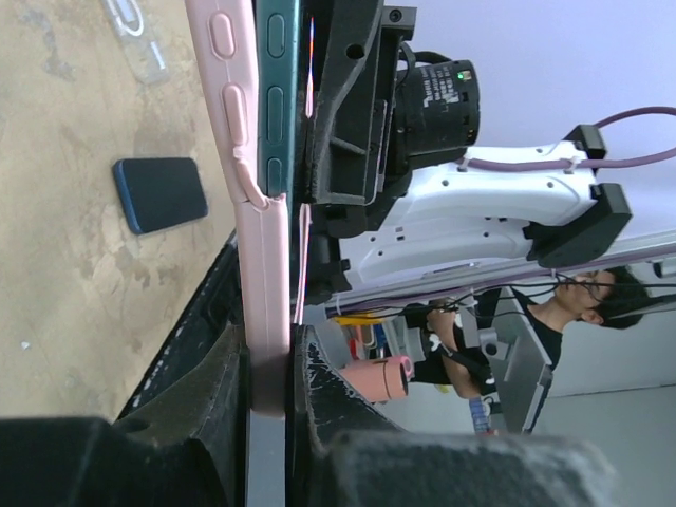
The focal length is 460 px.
> Gripper tips nearest to the pink phone case at 229,42 or the teal phone at 273,153?
teal phone
